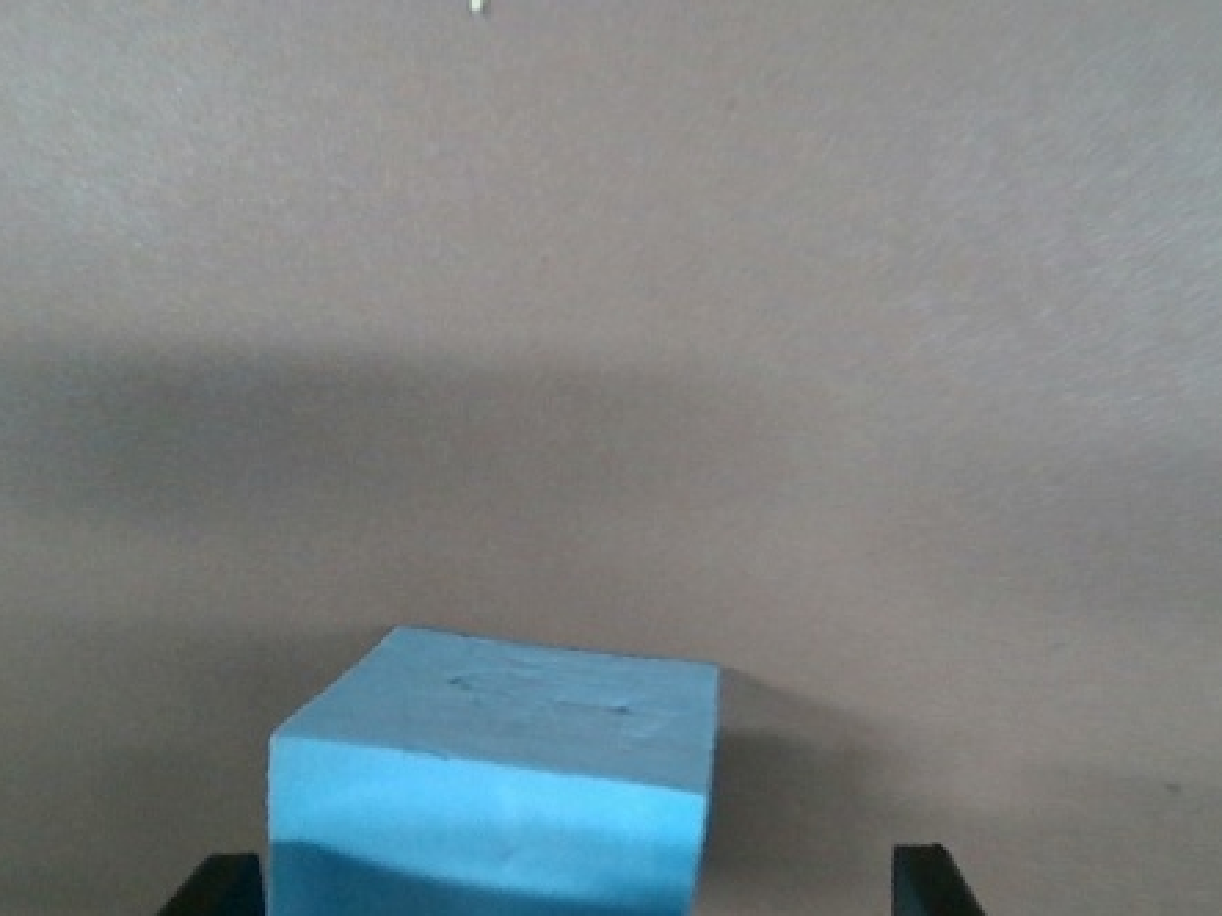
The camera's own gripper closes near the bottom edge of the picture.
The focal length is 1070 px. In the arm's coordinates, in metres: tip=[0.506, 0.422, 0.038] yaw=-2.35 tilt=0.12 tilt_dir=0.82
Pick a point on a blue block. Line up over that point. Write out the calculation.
Blue block: pixel (489, 804)
Where the gripper would land: (581, 878)
Offset right in the image ~ -0.009 m
Offset up in the image ~ 0.021 m
Image right, in the arm's axes = (cos(yaw), sin(yaw)) = (cos(-2.35), sin(-2.35)) = (-0.703, -0.711)
Image up, in the arm's axes = (-sin(yaw), cos(yaw)) = (0.711, -0.703)
Move = offset right * image right + offset up * image up = -0.009 * (-0.703, -0.711) + 0.021 * (0.711, -0.703) = (0.021, -0.008) m
Goal = tip + move = (0.506, 0.422) + (0.021, -0.008) = (0.527, 0.414) m
Length of the move = sqrt(0.021**2 + (-0.008)**2) = 0.022 m
Lined up before moving (within 0.02 m)? 0.022 >= 0.02, so no
